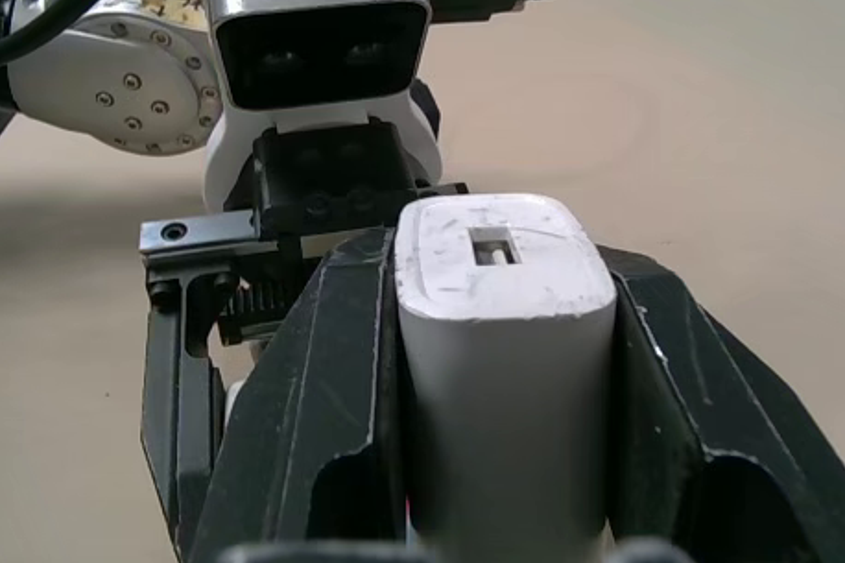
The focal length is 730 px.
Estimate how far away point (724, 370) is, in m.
0.064
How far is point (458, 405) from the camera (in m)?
0.070
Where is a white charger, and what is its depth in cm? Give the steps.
Pixel: (506, 292)
Opposite edges: (417, 402), (604, 402)
Span in pixels = 604 - 417 = 187 px
Physical span ~ 1.8 cm
Distance from the camera = focal length * physical span / span in pixels = 730 * 1.8 / 187 = 7.0 cm
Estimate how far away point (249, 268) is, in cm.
16.0
